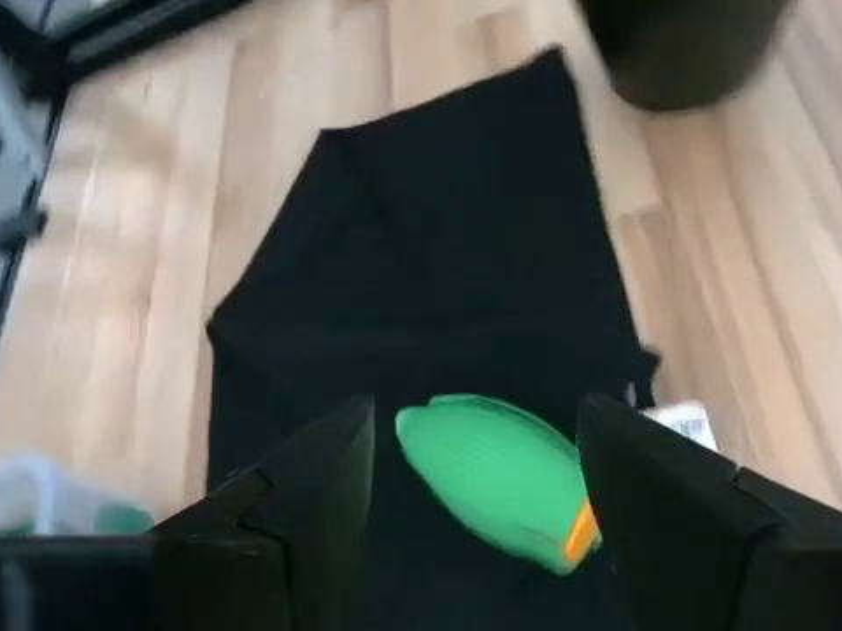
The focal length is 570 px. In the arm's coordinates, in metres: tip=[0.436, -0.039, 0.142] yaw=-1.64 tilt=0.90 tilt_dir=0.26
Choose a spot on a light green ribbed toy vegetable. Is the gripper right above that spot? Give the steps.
Light green ribbed toy vegetable: pixel (495, 463)
Where the gripper would land: (574, 504)
Error right in the picture ≈ -0.027 m
Error up in the picture ≈ 0.015 m
Picture right, in the arm's axes = (cos(yaw), sin(yaw)) = (cos(-1.64), sin(-1.64)) = (-0.069, -0.998)
Picture up, in the arm's axes = (-sin(yaw), cos(yaw)) = (0.998, -0.069)
Move = error right * picture right + error up * picture up = -0.027 * (-0.069, -0.998) + 0.015 * (0.998, -0.069) = (0.017, 0.026) m
Goal = tip + move = (0.436, -0.039) + (0.017, 0.026) = (0.453, -0.013) m
Distance to move = sqrt(0.017^2 + 0.026^2) = 0.031 m
Lined up (within 0.02 m)? 0.031 >= 0.02, so no
